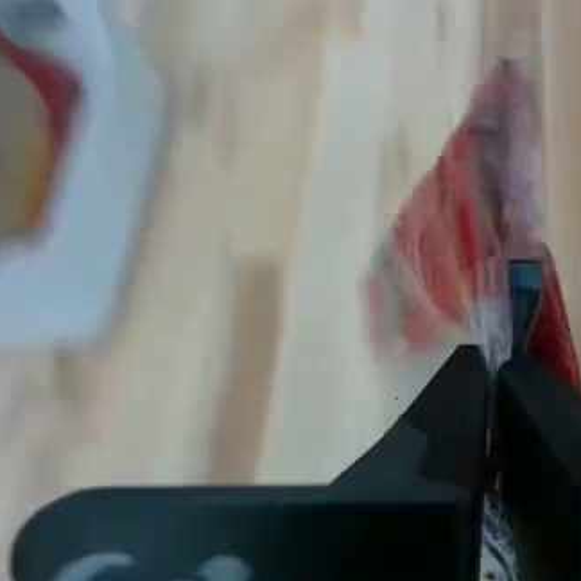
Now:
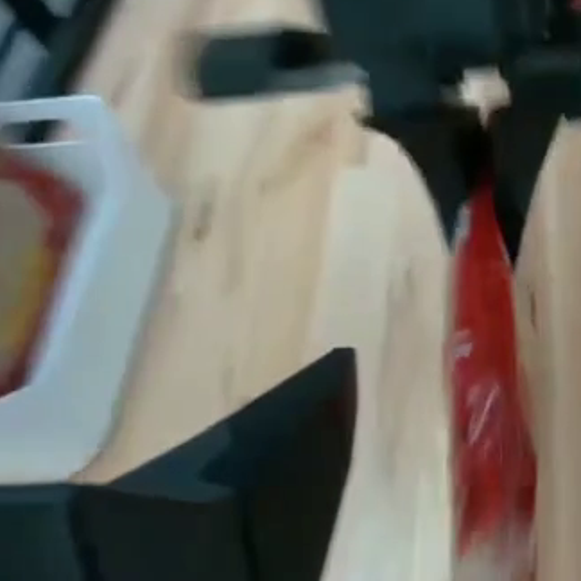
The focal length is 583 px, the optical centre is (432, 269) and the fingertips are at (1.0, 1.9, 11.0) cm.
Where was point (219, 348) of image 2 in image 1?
[217, 214]
